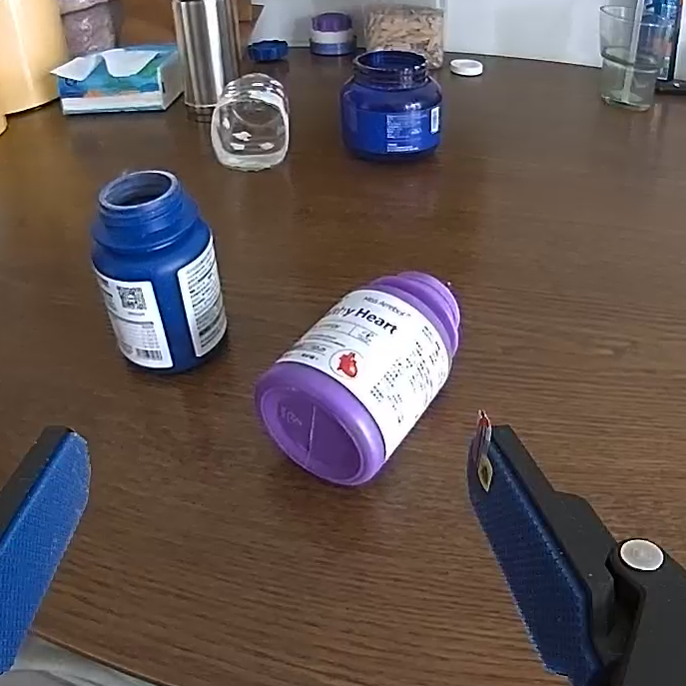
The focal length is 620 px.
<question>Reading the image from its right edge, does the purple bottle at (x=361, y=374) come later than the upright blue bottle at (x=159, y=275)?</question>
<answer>no</answer>
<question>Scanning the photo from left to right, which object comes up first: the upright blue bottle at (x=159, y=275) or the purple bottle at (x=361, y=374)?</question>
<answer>the upright blue bottle</answer>
